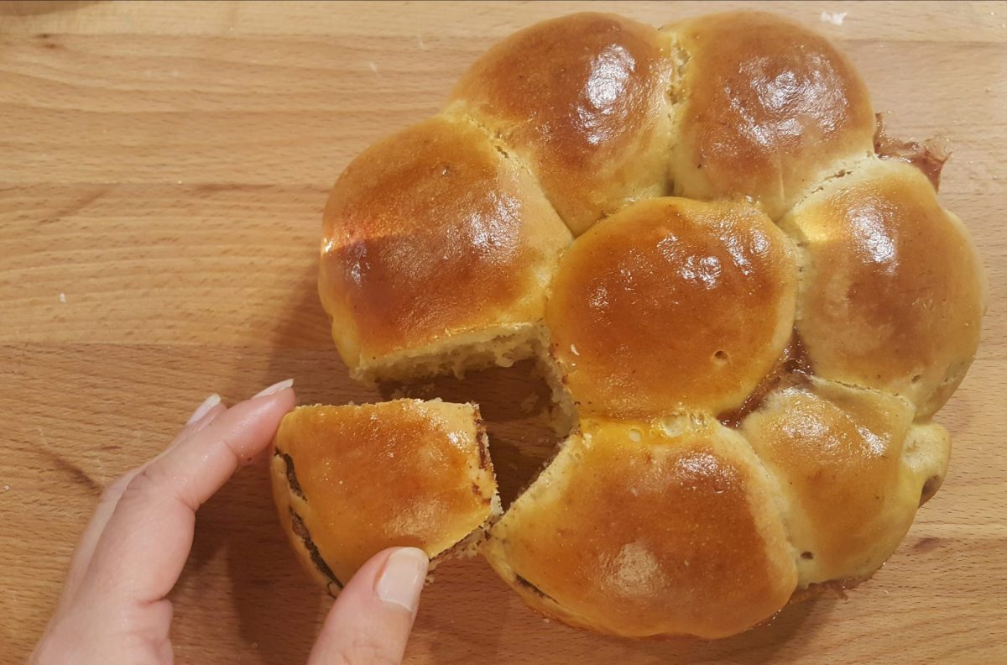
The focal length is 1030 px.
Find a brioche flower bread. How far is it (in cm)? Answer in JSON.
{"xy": [651, 323], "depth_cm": 35.1}
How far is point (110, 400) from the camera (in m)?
0.467
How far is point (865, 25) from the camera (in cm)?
50.6
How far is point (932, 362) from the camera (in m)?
0.370
